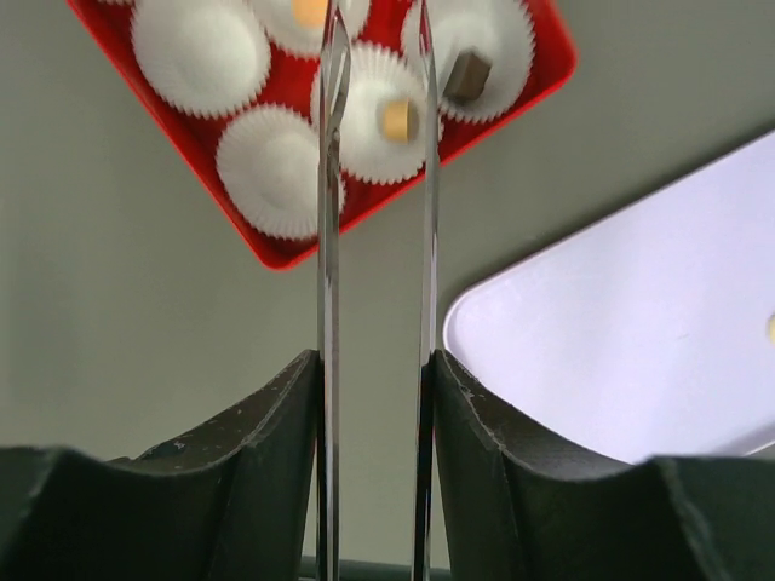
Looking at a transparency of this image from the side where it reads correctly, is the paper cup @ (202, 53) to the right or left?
left
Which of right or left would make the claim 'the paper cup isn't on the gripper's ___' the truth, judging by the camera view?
right
